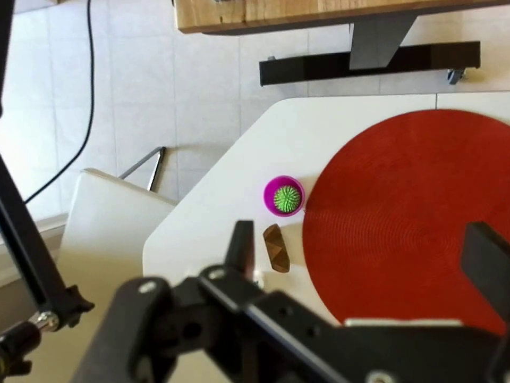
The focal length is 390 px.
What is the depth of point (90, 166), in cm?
145.5
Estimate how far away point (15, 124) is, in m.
1.480
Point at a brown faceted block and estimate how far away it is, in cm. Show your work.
Location: (277, 248)
Opposite edges: (269, 226), (283, 272)
Size in the image = √((283 - 269)² + (272 - 226)²) = 48 px
True size ≈ 7.2 cm
Depth = focal length · true size / size in the image = 390 · 7.2 / 48 = 58.5 cm
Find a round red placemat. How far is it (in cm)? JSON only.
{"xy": [440, 202], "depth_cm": 55.2}
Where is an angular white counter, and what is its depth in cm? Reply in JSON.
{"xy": [233, 202], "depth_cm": 59.6}
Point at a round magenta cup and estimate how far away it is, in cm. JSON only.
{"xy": [269, 198], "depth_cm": 55.3}
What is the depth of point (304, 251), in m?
0.591
